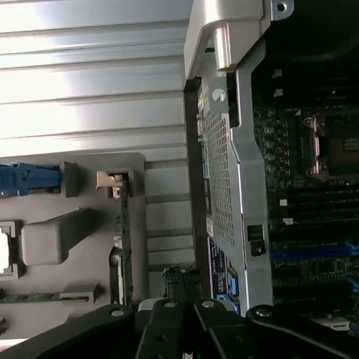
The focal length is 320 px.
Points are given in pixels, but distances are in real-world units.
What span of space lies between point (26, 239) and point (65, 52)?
239 millimetres

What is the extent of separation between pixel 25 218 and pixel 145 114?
0.182 meters

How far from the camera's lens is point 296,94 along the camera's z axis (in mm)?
352

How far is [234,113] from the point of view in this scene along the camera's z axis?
217 millimetres

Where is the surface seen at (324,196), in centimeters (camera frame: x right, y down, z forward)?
(16.0, 1.8, 35.5)

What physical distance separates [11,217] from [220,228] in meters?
0.240

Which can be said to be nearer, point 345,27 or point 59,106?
point 345,27

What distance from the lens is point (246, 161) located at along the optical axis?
201 millimetres

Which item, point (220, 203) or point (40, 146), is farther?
point (40, 146)

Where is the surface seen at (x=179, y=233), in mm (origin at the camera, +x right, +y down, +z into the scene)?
(0, 63, 367)

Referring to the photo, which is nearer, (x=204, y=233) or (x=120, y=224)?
(x=120, y=224)

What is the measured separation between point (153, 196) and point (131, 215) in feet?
0.109

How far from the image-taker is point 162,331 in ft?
0.292

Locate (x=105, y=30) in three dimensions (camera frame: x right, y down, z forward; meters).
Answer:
(-0.085, -0.170, 0.363)

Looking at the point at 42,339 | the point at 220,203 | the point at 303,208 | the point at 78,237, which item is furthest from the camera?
the point at 303,208

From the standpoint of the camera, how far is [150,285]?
36.5cm

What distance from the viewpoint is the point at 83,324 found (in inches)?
3.65

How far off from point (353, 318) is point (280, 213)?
0.150 metres

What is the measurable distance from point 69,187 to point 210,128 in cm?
15.8

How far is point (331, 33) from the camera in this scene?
0.935 ft

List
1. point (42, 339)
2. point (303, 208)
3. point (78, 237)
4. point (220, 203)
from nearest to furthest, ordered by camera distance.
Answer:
1. point (42, 339)
2. point (220, 203)
3. point (78, 237)
4. point (303, 208)

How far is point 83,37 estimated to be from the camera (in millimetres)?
362

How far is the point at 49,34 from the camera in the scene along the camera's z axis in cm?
36.0
